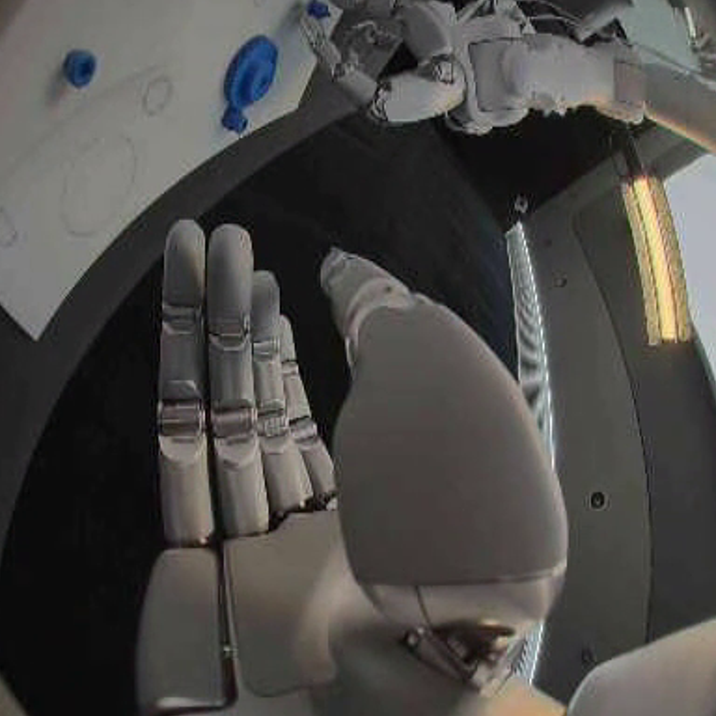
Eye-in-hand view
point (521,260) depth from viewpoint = 2328 mm.
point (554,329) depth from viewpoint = 1733 mm.
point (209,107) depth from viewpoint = 153 mm.
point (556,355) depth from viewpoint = 1648 mm.
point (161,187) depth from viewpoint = 164 mm.
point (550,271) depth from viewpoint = 1930 mm.
